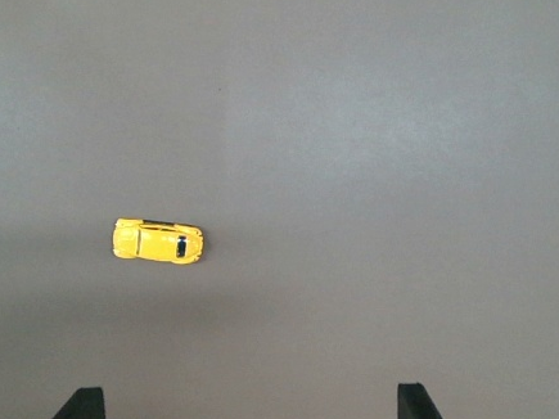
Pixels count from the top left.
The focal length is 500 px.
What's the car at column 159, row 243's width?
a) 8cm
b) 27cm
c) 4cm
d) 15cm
c)
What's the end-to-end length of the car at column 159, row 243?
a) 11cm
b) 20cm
a)
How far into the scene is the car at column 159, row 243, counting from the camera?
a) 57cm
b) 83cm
a)
